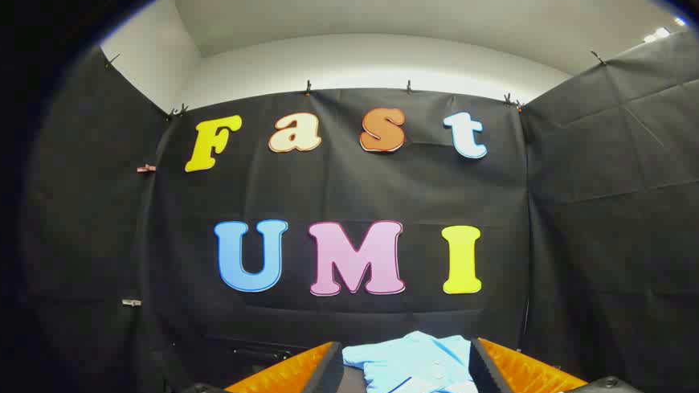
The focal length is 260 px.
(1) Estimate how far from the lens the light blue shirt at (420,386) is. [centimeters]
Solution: 29.1 cm
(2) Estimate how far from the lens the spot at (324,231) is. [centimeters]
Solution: 101.9 cm
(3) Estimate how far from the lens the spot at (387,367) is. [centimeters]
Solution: 37.8 cm
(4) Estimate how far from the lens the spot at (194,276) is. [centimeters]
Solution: 97.5 cm
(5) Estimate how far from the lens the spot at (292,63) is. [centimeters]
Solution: 154.3 cm
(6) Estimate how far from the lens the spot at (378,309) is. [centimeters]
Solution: 89.4 cm
